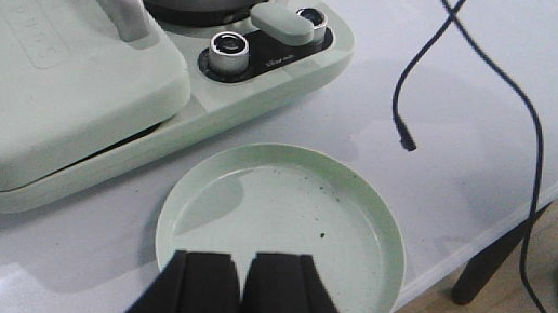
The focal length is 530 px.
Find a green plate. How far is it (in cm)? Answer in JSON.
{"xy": [373, 260], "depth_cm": 40.7}
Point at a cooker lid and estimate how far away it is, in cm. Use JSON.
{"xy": [25, 31], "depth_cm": 38.4}
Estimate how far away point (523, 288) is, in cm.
133.0
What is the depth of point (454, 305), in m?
1.284
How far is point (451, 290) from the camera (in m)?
1.305
